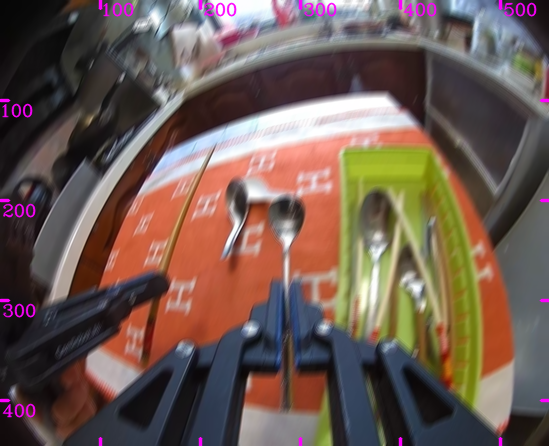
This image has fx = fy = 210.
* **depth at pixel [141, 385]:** 4.3 centimetres
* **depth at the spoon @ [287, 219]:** 14.7 centimetres
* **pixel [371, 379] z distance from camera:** 6.3 centimetres
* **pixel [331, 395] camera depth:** 5.4 centimetres
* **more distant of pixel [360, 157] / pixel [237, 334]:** Pixel [360, 157]
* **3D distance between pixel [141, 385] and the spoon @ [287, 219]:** 12.9 centimetres
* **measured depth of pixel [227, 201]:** 29.6 centimetres
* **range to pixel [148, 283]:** 13.3 centimetres
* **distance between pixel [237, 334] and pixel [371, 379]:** 5.6 centimetres
